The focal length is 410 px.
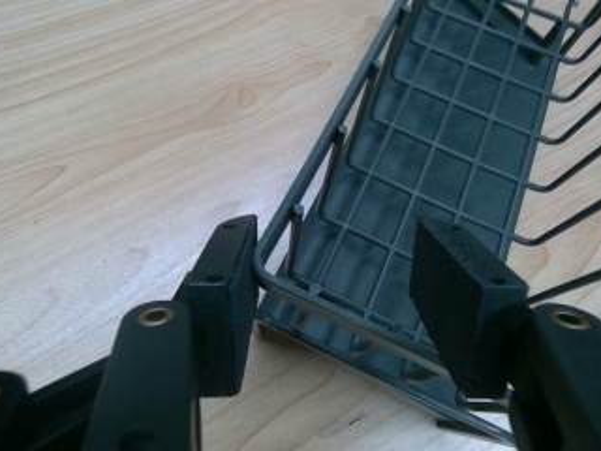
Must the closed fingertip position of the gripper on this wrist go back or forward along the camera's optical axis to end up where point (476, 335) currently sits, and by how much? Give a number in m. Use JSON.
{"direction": "back", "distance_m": 0.039}

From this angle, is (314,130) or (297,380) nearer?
(297,380)

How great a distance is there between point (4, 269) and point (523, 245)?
0.257 metres

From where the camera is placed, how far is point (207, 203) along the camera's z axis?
0.209 meters

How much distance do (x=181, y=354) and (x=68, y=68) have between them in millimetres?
237

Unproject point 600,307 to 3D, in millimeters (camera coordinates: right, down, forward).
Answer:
(153, 42, 209)

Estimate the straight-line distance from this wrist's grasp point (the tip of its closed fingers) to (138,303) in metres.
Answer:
0.115

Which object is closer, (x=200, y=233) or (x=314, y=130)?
(x=200, y=233)

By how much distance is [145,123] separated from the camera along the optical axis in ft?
0.736

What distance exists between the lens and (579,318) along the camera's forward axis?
0.223 feet

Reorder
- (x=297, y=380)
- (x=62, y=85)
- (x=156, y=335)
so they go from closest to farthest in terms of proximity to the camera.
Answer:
(x=156, y=335) → (x=297, y=380) → (x=62, y=85)

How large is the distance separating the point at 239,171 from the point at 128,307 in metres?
0.087

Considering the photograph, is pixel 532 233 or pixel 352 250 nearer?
pixel 352 250

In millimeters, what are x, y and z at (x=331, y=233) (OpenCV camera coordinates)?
(15, 4, 200)

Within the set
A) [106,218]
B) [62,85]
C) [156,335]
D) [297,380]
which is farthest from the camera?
[62,85]

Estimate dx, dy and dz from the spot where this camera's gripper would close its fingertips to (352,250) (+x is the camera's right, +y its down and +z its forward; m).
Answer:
(0.016, 0.005, 0.085)

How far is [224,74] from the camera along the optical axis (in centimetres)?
24.2

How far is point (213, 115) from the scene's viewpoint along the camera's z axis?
0.755ft

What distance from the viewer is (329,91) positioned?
0.244 metres

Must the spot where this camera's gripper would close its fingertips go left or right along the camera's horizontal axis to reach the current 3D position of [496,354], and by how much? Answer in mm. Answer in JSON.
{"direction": "right", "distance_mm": 28}

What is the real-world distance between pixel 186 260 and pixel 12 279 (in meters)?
0.080

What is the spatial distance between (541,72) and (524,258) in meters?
0.121

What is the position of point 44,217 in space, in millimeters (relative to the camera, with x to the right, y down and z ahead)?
(-127, -4, 199)

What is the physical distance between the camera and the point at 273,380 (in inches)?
7.07

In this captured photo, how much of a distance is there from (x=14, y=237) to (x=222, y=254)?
162 mm

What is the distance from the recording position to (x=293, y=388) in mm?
179

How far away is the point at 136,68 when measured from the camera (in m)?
0.238
